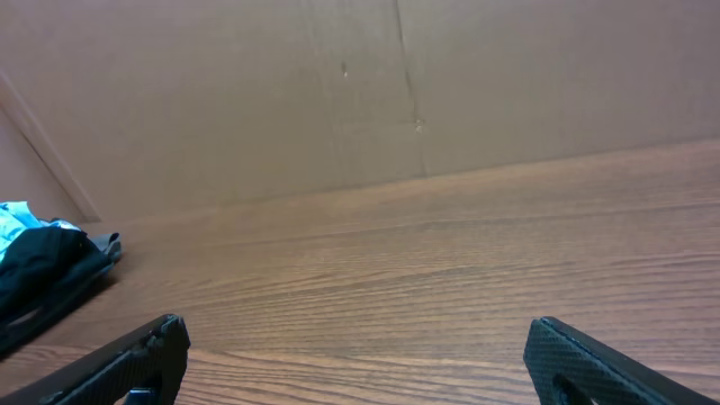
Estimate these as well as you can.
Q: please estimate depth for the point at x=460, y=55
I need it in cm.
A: around 54.1 centimetres
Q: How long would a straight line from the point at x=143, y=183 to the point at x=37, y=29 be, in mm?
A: around 341 millimetres
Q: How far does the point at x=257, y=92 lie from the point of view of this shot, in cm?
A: around 64.5 centimetres
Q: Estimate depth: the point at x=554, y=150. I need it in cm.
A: around 56.3 centimetres
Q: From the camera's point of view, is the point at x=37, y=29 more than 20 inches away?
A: yes
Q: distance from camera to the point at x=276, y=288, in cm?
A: around 45.3 centimetres
